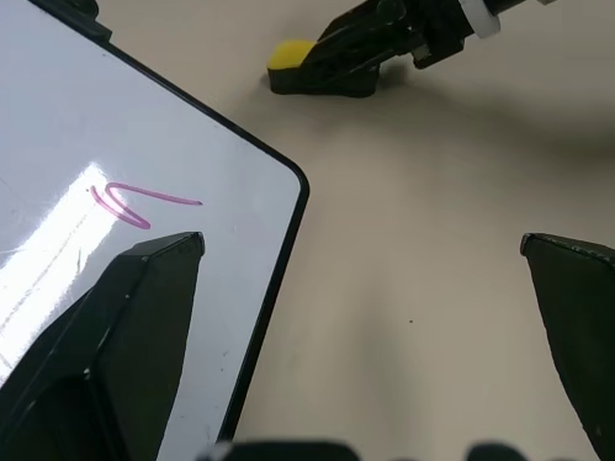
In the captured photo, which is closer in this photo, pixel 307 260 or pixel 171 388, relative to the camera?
pixel 171 388

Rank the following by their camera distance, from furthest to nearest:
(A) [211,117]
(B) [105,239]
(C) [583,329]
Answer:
(A) [211,117] > (B) [105,239] > (C) [583,329]

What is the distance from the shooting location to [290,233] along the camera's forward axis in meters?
0.20

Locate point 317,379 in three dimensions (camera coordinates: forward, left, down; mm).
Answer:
(172, -4, 52)

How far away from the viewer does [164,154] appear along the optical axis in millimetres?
186

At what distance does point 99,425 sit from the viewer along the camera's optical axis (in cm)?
6.4

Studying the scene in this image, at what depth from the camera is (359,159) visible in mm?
251

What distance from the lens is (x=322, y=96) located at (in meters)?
0.29

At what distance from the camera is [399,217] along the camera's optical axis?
225 millimetres

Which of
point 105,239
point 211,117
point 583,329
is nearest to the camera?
point 583,329

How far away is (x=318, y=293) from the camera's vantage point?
0.20 metres

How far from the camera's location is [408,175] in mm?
244

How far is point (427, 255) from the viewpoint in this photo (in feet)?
0.69

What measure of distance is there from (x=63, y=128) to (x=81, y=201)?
30 mm

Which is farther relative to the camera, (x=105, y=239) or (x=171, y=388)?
(x=105, y=239)

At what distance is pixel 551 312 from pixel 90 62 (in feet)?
0.60

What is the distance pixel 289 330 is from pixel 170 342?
0.331ft

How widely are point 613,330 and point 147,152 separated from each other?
16.0 cm

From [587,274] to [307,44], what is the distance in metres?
0.25

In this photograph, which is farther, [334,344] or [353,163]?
[353,163]

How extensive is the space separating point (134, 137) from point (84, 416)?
13.9 cm

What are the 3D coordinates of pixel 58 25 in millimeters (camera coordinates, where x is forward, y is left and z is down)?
(192, 99, -82)

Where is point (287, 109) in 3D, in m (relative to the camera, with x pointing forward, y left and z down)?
(0.281, 0.011, -0.071)
